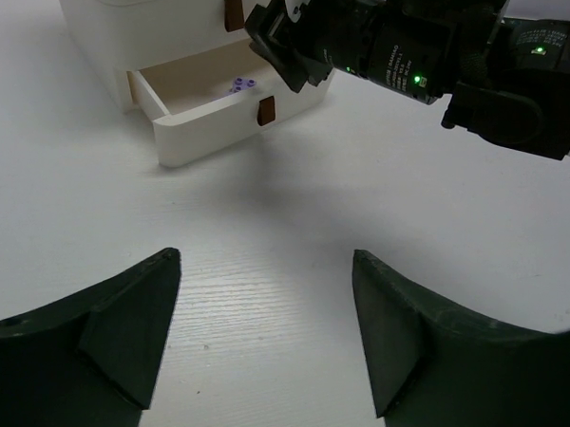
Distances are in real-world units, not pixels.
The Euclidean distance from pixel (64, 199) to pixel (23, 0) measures 13 inches.
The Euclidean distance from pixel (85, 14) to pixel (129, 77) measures 3 inches.
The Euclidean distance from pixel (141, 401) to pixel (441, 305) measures 4 inches.
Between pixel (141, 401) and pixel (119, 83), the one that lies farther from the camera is pixel (119, 83).
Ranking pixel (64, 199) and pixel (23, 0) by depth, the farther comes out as pixel (23, 0).
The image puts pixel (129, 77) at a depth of 16 inches.
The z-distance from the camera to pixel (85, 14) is 15 inches.
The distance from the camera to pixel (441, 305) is 4 inches.
